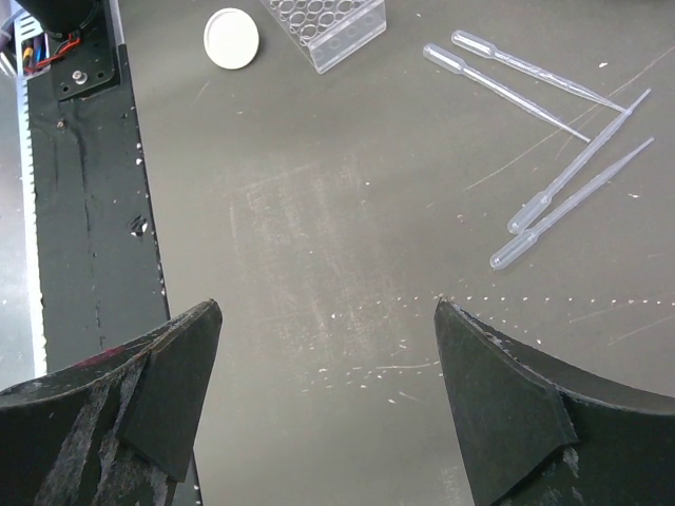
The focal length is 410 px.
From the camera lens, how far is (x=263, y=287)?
337 mm

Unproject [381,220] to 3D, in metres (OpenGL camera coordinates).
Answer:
(0.035, 0.029, -0.332)

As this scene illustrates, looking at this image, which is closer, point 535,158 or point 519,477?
point 519,477

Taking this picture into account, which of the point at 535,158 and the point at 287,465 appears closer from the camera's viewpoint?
the point at 287,465

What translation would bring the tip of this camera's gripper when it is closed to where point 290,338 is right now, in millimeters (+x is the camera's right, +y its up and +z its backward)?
(-33, -44, -173)

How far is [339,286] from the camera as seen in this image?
32.5 centimetres

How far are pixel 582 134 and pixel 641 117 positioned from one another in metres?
0.044

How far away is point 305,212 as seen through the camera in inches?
13.63

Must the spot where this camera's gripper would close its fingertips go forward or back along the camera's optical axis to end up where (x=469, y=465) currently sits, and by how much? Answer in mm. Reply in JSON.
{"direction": "back", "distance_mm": 35}

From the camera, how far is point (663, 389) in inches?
10.55

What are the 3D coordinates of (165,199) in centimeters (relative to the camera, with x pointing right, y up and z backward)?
(-15.7, 5.2, -37.4)

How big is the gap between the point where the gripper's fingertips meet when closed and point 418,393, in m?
0.177

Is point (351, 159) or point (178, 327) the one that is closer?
point (178, 327)

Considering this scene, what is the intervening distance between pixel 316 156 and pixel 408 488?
26.5cm

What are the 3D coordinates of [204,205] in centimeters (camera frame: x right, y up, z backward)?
(-11.8, 4.6, -36.6)

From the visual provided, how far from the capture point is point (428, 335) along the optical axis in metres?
0.304

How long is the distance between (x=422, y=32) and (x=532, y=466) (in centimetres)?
37.8

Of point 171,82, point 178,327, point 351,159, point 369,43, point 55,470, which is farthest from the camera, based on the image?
point 171,82

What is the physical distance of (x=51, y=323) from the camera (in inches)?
14.12

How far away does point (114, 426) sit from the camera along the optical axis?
0.078 meters

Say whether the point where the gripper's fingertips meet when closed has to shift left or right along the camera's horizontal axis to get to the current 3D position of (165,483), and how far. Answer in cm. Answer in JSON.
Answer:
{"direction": "left", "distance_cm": 3.9}

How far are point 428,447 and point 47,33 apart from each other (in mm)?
542

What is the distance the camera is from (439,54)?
0.358 metres

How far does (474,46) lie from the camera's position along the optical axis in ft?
1.158

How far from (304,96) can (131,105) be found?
0.584 ft

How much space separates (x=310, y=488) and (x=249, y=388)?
0.084 m

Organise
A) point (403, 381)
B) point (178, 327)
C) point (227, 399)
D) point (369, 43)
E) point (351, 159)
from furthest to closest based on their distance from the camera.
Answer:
point (369, 43) → point (351, 159) → point (227, 399) → point (403, 381) → point (178, 327)
